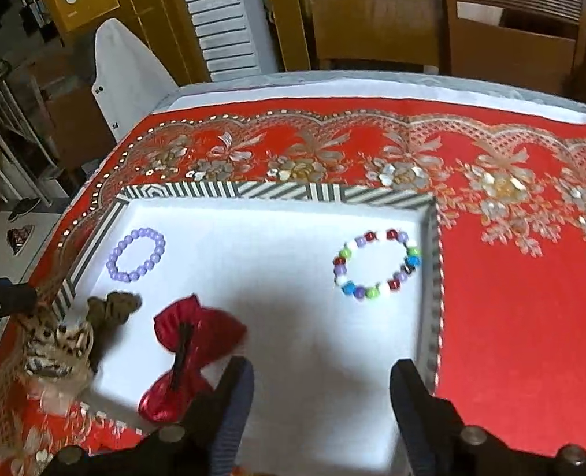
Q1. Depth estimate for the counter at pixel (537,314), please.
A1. 22.4 cm.

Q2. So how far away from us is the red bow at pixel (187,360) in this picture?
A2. 23.9 cm.

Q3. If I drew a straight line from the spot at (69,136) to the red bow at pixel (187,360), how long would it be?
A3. 108.0 cm.

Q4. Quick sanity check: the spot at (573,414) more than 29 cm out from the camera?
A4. No.

